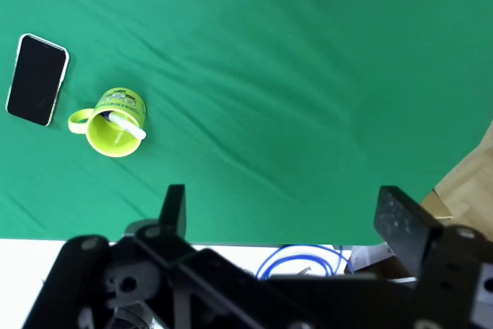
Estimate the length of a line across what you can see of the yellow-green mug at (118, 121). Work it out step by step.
Physical span: about 11.3 cm
Endpoints: (88, 142), (145, 104)
Apparent span = sqrt((145 - 88)^2 + (142 - 104)^2) = 69 px
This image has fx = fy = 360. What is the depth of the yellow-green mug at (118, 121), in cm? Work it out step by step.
Distance from the camera = focal length * physical span / apparent span = 360 * 11.3 / 69 = 59.0 cm
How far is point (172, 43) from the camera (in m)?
0.587
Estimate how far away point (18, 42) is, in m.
0.566
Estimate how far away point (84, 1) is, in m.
0.546
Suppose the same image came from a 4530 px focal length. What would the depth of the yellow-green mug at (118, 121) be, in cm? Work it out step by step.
Distance from the camera = focal length * physical span / apparent span = 4530 * 11.3 / 69 = 741.9 cm
